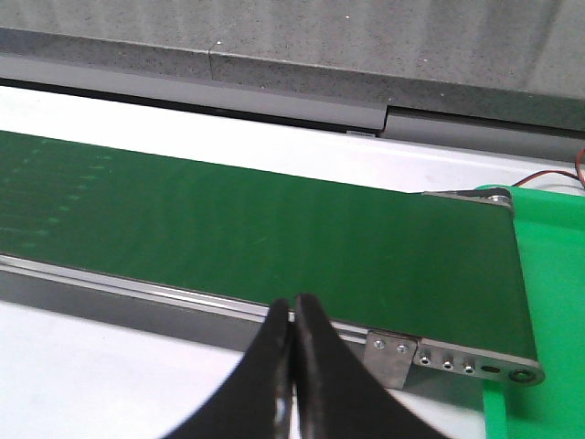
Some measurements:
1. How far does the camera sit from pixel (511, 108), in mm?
It's 510 mm away.
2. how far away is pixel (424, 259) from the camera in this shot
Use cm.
It's roughly 35.2 cm from the lens.
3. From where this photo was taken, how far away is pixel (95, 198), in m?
Its depth is about 0.394 m.
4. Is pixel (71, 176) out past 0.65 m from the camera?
no
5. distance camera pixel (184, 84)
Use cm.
I'd estimate 59.8 cm.
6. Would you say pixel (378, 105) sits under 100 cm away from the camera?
yes
